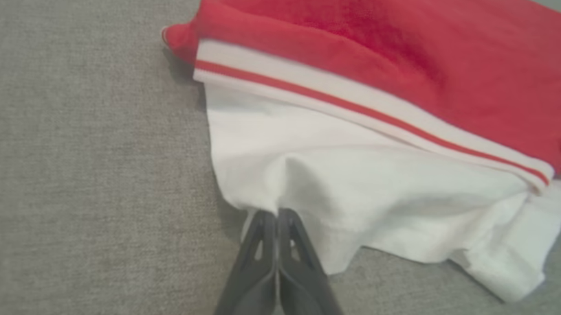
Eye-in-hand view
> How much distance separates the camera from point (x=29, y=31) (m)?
0.160 m
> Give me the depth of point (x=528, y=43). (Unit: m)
0.195 m
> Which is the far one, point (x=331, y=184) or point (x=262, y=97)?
point (x=262, y=97)
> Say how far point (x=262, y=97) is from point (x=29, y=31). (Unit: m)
0.114 m
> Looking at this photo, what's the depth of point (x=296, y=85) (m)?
0.150 m
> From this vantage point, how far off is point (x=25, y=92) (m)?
0.138 m
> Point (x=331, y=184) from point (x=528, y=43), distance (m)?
0.169 m
